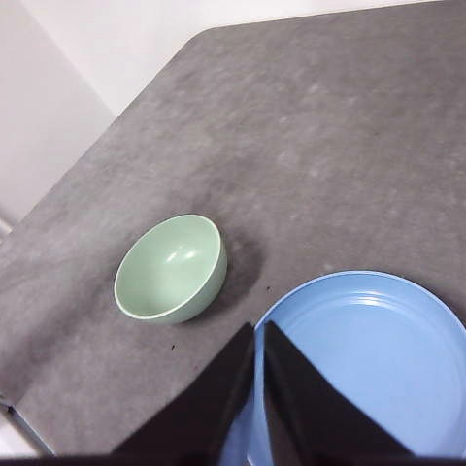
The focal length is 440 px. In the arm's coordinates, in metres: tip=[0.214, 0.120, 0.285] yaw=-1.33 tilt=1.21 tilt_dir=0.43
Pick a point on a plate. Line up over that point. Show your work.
Plate: pixel (381, 365)
Spot straight below the gripper: below the picture
Gap right in the picture ≈ -0.008 m
Gap up in the picture ≈ 0.117 m
Picture right, in the arm's axes = (cos(yaw), sin(yaw)) = (cos(-1.33), sin(-1.33)) = (0.238, -0.971)
Picture up, in the arm's axes = (-sin(yaw), cos(yaw)) = (0.971, 0.238)
Move = gap right × picture right + gap up × picture up = -0.008 × (0.238, -0.971) + 0.117 × (0.971, 0.238) = (0.112, 0.036) m
Target = tip + move = (0.214, 0.120) + (0.112, 0.036) = (0.326, 0.156) m
Length of the move = √(0.112² + 0.036²) = 0.118 m
Lined up to begin with (within 0.02 m)? 0.118 ≥ 0.02, so no
